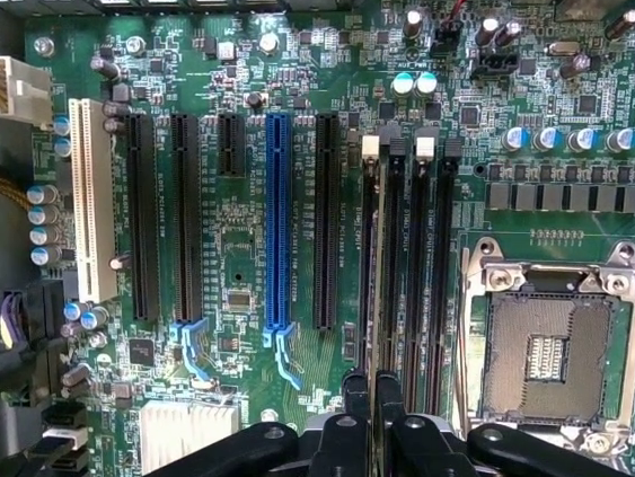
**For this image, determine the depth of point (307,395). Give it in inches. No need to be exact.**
8 inches

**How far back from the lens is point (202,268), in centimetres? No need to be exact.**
20 centimetres

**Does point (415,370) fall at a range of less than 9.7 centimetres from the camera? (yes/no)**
no

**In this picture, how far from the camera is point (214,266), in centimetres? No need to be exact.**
20 centimetres

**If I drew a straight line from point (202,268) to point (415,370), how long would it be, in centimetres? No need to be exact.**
11 centimetres

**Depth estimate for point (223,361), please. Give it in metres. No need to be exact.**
0.20 metres

